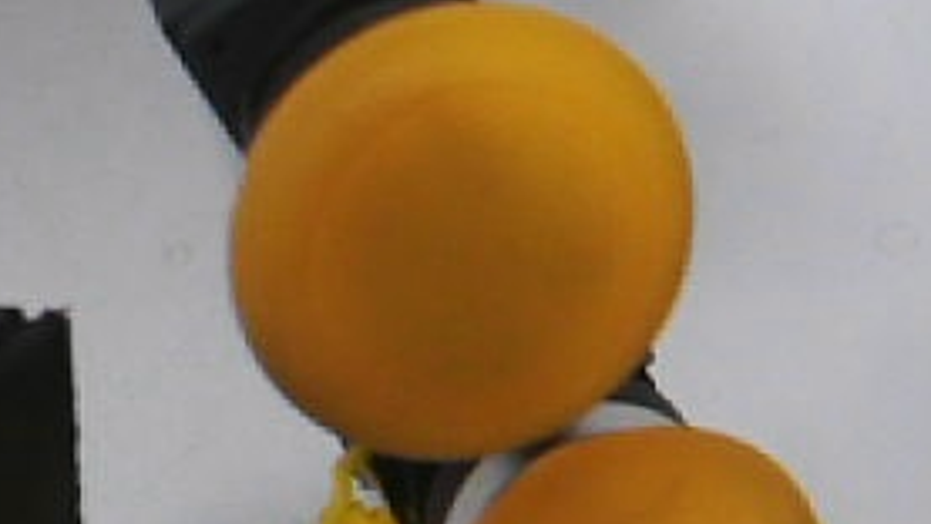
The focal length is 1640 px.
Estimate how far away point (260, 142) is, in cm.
13.0
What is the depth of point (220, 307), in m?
0.207
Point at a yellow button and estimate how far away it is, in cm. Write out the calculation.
Pixel: (465, 203)
Opposite edges: (233, 231), (687, 231)
Apparent size = 687 - 233 = 454 px
True size ≈ 3.7 cm
Depth = focal length · true size / apparent size = 1640 · 3.7 / 454 = 13.4 cm
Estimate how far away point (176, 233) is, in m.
0.202
